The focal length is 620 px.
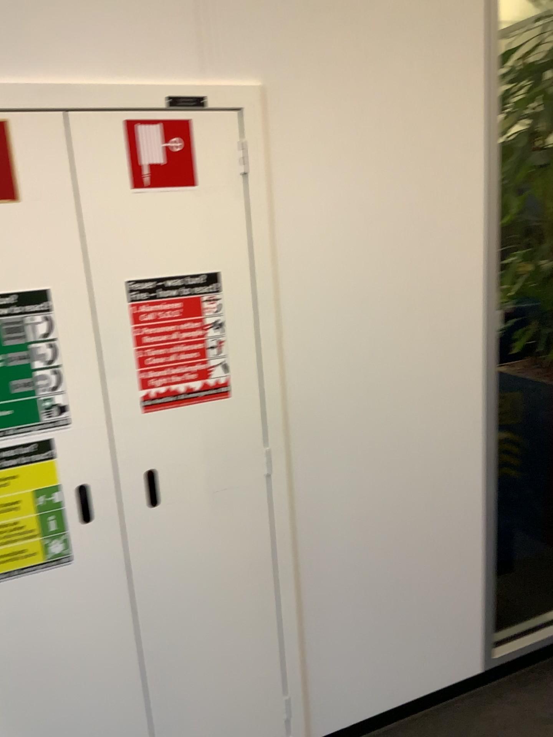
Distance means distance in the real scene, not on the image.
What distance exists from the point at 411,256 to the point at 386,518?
0.69 m

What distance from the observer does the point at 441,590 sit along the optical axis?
175cm

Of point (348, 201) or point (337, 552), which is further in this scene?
point (337, 552)

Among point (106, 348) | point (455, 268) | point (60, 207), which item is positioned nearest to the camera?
point (60, 207)

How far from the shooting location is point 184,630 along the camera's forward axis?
1448mm

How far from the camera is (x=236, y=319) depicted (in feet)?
4.47

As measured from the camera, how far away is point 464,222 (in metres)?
1.55

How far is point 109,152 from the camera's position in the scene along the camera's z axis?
120 centimetres

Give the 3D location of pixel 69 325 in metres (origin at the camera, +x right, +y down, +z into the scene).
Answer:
(-0.41, -0.07, 1.23)

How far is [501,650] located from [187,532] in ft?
3.83

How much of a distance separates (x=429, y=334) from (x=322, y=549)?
616 mm

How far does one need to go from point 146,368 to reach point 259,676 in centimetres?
86

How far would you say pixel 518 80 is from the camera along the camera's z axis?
244 cm

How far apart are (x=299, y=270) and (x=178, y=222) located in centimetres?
30

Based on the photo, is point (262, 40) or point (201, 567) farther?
point (201, 567)

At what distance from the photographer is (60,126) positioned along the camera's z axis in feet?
3.79

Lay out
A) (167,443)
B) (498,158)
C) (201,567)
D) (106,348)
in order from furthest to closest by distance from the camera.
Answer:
(498,158)
(201,567)
(167,443)
(106,348)

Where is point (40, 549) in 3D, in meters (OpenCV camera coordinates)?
(-0.49, 0.40, 1.28)

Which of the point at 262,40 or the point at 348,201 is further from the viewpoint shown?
the point at 348,201

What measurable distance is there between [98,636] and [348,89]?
4.40 ft

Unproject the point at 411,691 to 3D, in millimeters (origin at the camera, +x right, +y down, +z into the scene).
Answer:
(396, 959, 1785)

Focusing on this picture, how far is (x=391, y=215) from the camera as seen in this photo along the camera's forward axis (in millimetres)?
1472

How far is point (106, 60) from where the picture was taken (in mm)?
1177
